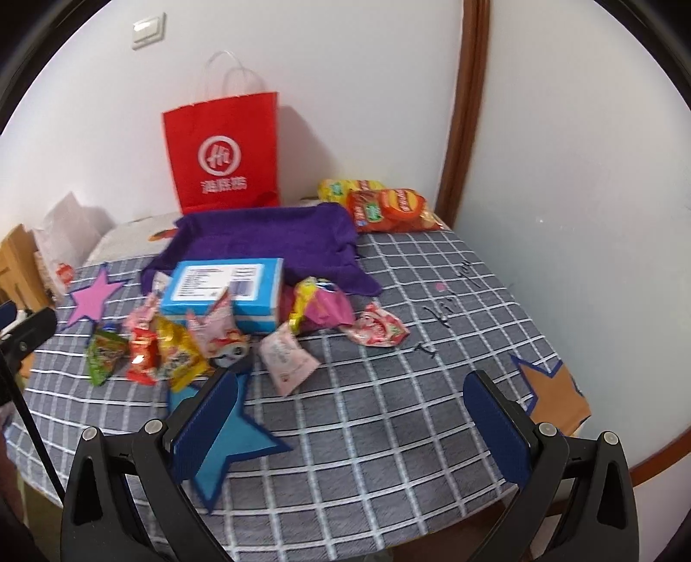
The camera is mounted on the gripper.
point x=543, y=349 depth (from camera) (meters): 0.326
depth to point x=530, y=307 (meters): 0.502
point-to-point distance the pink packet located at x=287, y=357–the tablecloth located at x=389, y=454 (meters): 0.145
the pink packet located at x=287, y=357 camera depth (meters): 0.271
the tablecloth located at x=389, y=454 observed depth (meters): 0.224
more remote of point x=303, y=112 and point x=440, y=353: point x=303, y=112
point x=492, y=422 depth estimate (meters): 0.078
